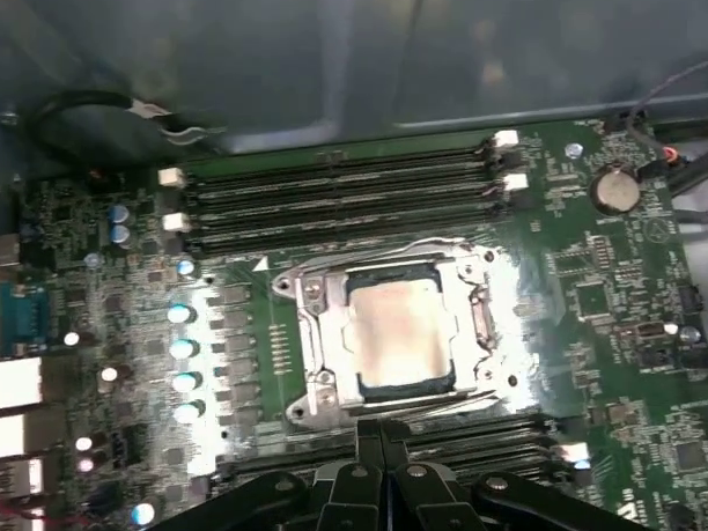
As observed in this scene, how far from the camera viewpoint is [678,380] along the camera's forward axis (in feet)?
0.679

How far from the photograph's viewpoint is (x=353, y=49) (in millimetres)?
151

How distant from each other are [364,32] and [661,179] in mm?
169

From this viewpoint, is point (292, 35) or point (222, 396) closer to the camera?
point (292, 35)

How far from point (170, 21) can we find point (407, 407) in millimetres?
165

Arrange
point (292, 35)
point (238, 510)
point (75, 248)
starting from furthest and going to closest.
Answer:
1. point (75, 248)
2. point (292, 35)
3. point (238, 510)

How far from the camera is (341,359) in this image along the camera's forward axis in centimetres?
19.4

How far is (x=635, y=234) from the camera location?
0.714 ft

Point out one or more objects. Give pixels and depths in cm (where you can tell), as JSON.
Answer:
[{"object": "silver cpu cover", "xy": [321, 331], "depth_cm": 19.7}, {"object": "thin wire lever", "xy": [448, 241]}]

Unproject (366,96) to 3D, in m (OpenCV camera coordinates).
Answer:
(0.005, -0.067, 0.183)

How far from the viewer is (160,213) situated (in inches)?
8.12

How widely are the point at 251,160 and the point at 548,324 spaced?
155 mm

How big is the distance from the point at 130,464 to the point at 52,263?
0.305 ft

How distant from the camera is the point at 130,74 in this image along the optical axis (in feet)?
0.500

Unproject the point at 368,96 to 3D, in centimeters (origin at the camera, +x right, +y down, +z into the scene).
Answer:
(0.6, -6.7, 18.3)

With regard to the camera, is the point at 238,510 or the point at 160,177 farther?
the point at 160,177

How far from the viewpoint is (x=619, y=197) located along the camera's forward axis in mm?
213

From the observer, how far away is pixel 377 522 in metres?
0.088
